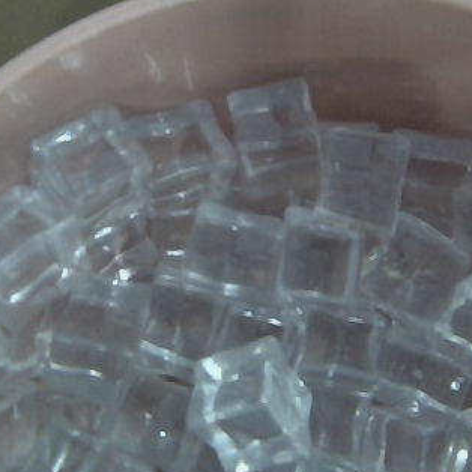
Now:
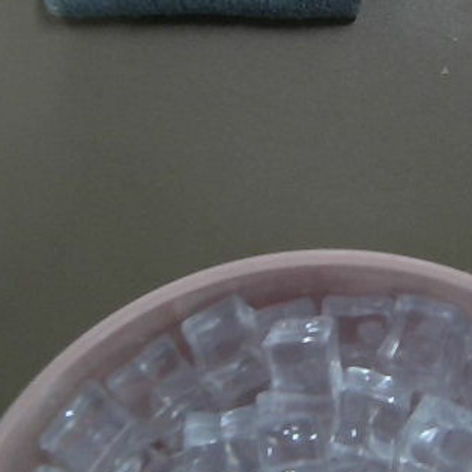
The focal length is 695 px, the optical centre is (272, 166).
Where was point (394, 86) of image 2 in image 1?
out of view
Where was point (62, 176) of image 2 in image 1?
out of view
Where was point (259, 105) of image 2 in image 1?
out of view
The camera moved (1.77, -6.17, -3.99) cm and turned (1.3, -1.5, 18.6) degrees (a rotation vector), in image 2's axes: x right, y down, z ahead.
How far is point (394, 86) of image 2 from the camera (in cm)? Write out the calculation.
Same point in image 1: out of view, so can't triangulate
Depth ≈ 27.7 cm
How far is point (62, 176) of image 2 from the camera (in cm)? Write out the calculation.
Same point in image 1: out of view, so can't triangulate
Depth ≈ 27.4 cm
